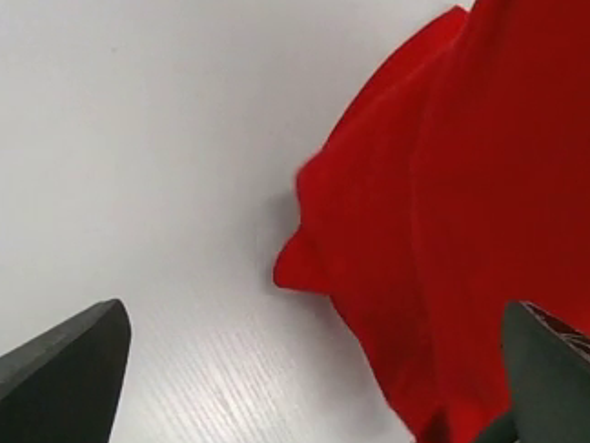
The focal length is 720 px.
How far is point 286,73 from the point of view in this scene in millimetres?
485

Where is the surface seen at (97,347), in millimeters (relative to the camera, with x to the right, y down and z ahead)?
(-36, 23, 131)

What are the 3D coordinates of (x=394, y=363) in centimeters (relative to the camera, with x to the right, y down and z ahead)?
(5.4, 7.7, 38.3)

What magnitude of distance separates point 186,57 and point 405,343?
238 mm

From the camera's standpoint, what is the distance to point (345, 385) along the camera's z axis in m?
0.428

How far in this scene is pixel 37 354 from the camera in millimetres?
111

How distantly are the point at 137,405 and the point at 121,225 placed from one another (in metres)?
0.107

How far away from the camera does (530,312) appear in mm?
132

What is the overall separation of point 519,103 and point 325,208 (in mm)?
159

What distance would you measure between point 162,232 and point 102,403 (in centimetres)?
30.7

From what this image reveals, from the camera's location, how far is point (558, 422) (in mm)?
113

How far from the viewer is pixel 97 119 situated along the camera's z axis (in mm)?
451

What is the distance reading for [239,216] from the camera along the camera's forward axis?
448 mm

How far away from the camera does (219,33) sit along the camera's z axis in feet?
1.589

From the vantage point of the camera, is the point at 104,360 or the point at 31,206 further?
the point at 31,206

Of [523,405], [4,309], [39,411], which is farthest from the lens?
[4,309]

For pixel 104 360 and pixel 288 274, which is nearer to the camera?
pixel 104 360

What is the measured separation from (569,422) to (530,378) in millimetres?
20

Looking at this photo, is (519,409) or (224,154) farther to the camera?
(224,154)

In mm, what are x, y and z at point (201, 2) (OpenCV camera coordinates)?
(-63, -148, 490)

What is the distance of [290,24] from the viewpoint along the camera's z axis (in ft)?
1.631

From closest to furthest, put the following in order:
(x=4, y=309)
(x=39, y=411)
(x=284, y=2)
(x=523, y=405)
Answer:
(x=39, y=411), (x=523, y=405), (x=4, y=309), (x=284, y=2)

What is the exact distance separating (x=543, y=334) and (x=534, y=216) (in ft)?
0.498
